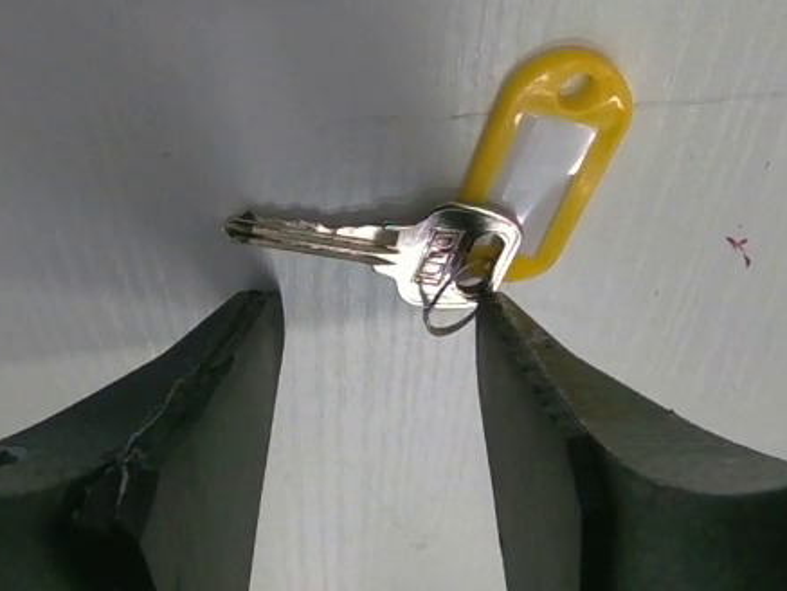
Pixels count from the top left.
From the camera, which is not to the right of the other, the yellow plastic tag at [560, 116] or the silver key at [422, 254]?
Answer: the silver key
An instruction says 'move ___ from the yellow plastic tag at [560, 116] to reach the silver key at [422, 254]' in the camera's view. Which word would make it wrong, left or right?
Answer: right
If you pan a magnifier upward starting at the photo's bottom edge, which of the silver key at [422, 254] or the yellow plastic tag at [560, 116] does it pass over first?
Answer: the silver key
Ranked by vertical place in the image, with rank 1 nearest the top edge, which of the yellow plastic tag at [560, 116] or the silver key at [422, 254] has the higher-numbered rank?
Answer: the silver key
